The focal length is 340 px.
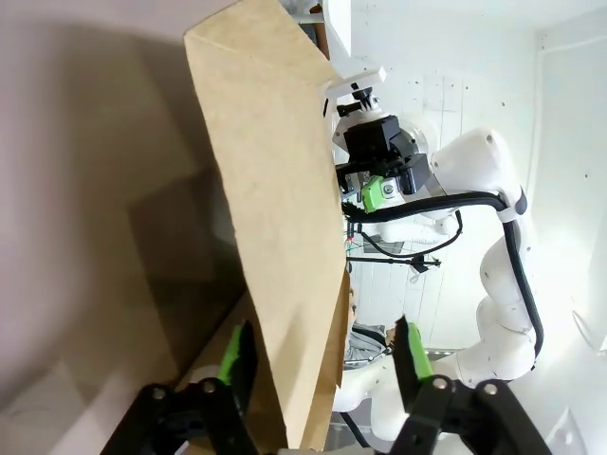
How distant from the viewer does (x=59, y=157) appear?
106 mm

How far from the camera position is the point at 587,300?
5.728 feet

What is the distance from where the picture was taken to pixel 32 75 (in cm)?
8.5

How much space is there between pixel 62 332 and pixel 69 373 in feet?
0.062

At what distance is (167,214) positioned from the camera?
0.615 ft

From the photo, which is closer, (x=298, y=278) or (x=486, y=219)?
(x=298, y=278)

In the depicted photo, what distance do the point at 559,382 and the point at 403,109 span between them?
8.531 ft

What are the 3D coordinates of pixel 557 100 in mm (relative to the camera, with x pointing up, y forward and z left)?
(1108, 2172, -2121)

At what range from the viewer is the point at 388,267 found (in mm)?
3421

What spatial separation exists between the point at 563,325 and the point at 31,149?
2.915 meters

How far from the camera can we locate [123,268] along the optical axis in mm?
151

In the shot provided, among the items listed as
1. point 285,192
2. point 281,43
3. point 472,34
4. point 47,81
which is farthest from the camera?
point 472,34

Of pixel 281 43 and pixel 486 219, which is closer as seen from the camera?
pixel 281 43

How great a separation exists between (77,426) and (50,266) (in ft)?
0.240

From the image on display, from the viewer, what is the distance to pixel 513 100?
2502 millimetres

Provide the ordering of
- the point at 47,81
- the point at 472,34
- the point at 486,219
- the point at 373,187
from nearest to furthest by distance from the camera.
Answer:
1. the point at 47,81
2. the point at 373,187
3. the point at 472,34
4. the point at 486,219

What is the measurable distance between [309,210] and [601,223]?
2.465 metres

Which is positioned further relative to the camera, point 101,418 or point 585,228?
point 585,228

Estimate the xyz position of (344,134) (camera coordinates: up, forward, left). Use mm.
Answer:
(117, 393, -48)

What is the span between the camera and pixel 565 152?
2.136 meters

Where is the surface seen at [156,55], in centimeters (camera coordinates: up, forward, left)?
(9.6, 15.7, 8.0)

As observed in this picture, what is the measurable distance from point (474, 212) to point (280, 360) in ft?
10.782

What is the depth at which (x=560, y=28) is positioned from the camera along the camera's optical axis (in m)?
1.830
